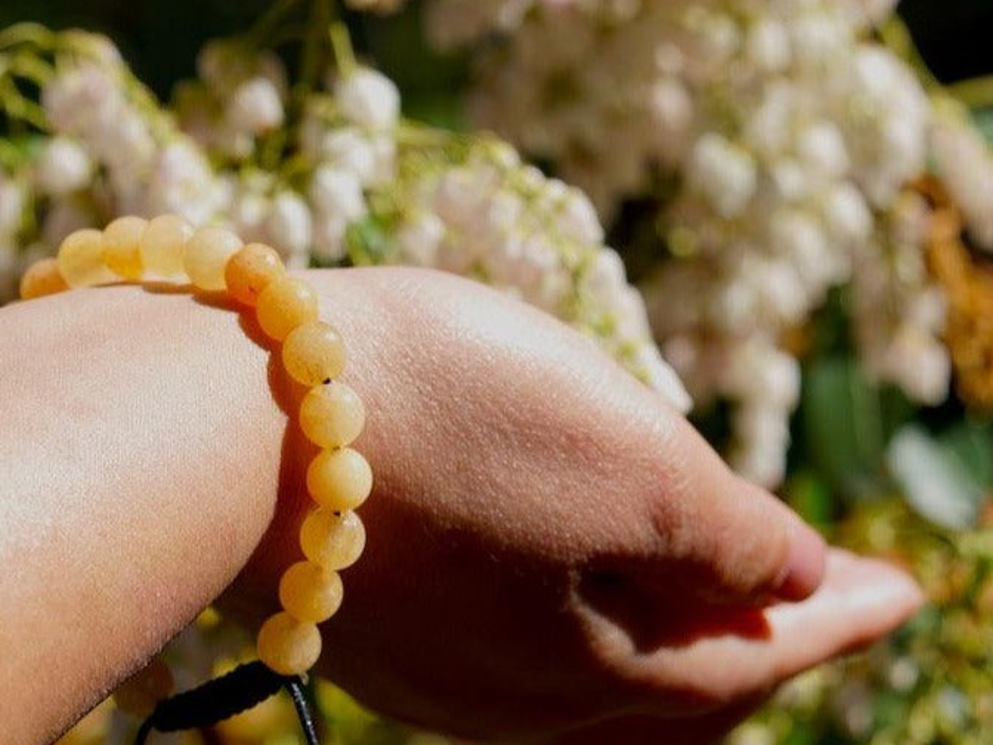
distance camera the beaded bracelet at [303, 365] 14 inches
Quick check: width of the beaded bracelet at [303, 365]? 2 inches
